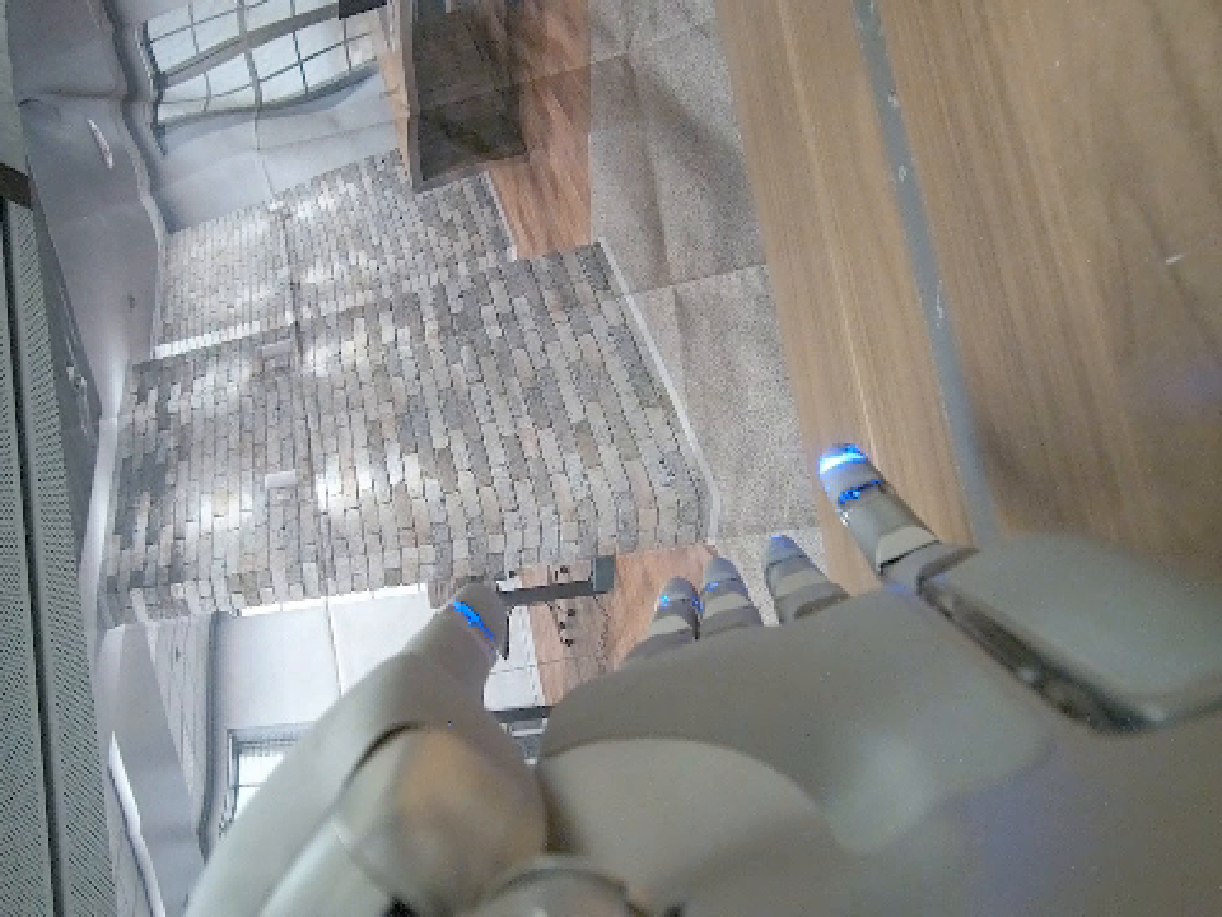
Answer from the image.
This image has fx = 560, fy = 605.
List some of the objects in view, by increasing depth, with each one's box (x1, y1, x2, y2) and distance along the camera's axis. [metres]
window: [219, 706, 550, 833], 0.631 m
window: [143, 0, 377, 132], 0.659 m
dark rectangular panel: [8, 206, 117, 917], 1.268 m

